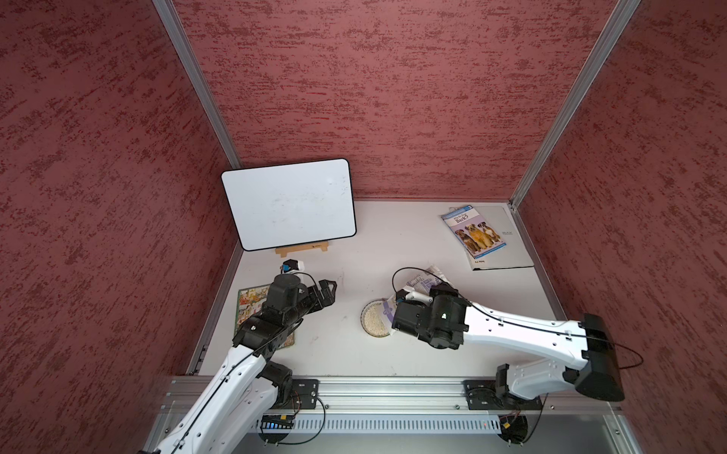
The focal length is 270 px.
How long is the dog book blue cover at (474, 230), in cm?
22.1
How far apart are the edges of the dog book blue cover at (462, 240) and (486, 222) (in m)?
0.130
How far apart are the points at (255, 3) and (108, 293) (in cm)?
78.2
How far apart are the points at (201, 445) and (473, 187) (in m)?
1.181
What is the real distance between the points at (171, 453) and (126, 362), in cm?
34.8
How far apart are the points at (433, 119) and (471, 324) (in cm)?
73.3
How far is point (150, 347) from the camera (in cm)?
69.0
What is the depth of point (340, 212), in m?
0.981
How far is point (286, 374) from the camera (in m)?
0.666
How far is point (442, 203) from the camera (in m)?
1.254
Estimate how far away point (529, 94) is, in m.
0.907
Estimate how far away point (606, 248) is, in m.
0.790
